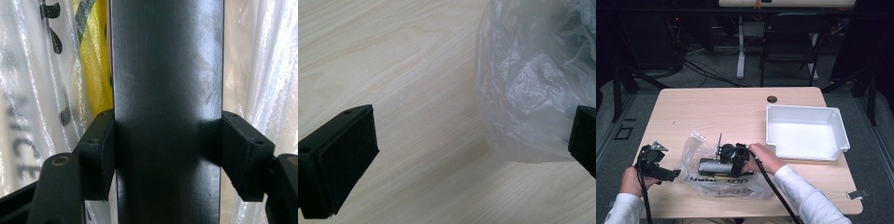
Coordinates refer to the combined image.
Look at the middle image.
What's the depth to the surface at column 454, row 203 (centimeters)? 15.4 centimetres
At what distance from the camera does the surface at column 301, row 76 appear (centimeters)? 18.3 centimetres
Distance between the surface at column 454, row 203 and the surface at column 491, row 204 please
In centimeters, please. 2.8 centimetres
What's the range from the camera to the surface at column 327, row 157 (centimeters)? 6.5 centimetres
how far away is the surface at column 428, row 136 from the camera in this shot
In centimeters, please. 16.5 centimetres
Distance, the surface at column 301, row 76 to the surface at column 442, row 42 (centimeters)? 12.8 centimetres
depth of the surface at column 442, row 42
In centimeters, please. 17.9 centimetres
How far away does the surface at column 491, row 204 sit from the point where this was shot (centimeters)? 15.2 centimetres
